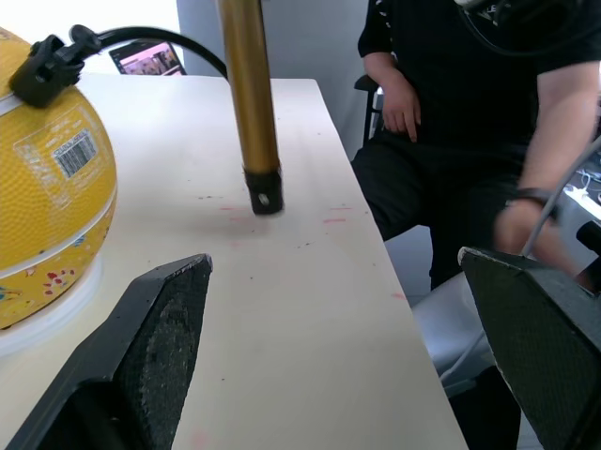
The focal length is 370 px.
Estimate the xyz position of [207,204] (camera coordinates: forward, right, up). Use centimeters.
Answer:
(33.4, -8.5, 1.6)

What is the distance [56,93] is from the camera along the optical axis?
16.1 cm

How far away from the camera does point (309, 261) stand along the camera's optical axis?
282mm

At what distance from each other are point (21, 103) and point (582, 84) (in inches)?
29.48

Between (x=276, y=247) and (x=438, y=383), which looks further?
(x=276, y=247)

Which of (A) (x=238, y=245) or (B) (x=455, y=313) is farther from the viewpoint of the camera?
(B) (x=455, y=313)

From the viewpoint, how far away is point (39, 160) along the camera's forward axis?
16.4 centimetres

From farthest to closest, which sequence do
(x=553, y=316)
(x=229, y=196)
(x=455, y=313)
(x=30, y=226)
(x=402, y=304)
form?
(x=455, y=313) > (x=229, y=196) > (x=402, y=304) > (x=30, y=226) > (x=553, y=316)

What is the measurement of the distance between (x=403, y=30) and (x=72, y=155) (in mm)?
825

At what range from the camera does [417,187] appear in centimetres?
84.2

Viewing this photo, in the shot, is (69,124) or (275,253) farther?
(275,253)

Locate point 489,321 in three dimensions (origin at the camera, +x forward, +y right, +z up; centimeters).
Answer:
(9.0, 4.7, -2.4)

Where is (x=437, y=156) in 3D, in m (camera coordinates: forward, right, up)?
(0.840, 0.314, 0.153)

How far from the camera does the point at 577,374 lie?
0.06 m

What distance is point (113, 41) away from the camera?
17.3 cm

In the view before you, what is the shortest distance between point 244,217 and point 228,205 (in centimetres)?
2.4

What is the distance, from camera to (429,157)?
84.6 centimetres

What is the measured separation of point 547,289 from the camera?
7.0 cm

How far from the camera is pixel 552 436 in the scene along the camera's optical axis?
0.07m

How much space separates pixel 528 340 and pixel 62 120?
0.20 metres

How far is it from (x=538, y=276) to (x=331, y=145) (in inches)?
15.99

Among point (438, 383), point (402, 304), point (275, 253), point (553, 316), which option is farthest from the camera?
point (275, 253)

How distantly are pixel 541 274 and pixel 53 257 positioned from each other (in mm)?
204
